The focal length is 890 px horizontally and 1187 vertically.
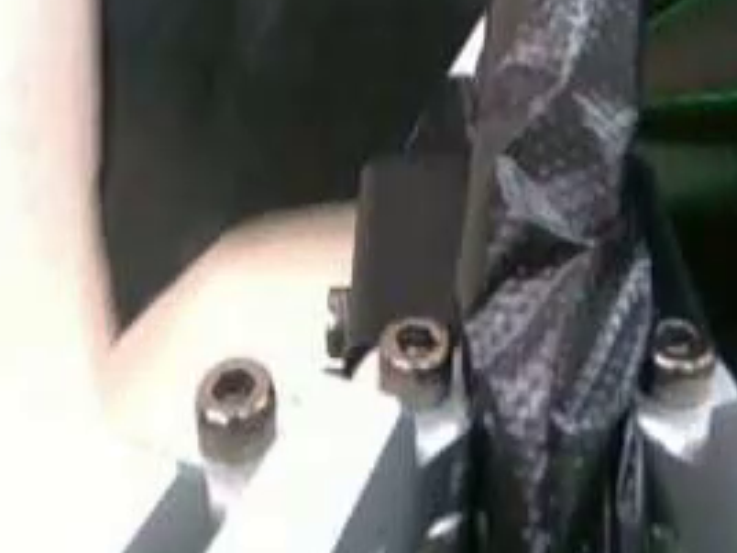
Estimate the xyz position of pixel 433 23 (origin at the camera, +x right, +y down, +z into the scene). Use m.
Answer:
(0.028, -0.079, 0.363)

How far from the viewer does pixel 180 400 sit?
40.9 cm

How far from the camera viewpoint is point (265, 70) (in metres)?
0.33

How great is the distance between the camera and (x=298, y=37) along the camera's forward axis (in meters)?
0.33

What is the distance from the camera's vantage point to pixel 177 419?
1.349 feet

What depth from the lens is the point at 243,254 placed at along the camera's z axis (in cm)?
40.1

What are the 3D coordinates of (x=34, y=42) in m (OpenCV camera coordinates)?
(-0.125, -0.066, 0.332)

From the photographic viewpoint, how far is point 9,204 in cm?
34.5

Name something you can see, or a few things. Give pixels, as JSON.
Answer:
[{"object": "garbage bag", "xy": [573, 152]}]

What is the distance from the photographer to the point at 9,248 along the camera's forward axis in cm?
35.1

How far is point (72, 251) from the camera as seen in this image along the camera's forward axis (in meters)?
0.36
